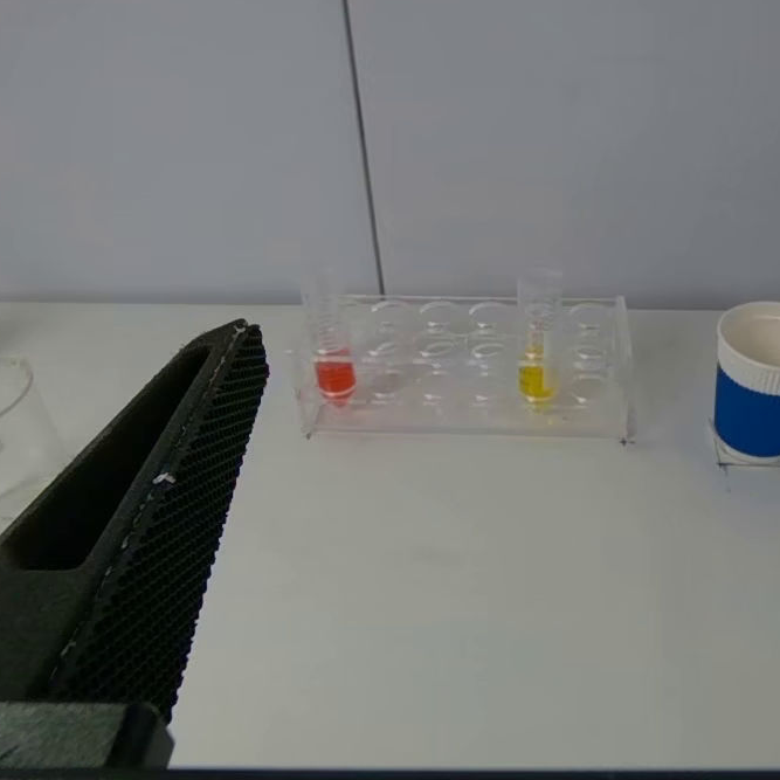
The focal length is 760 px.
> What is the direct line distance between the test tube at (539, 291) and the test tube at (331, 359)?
Just about 20.6 centimetres.
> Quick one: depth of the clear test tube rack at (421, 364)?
Around 60.2 centimetres.
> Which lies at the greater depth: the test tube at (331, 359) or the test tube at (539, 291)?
Farther: the test tube at (539, 291)
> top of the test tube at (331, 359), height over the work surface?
It reaches 7.4 centimetres.
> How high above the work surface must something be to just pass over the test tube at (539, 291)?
It reaches 6.6 centimetres.
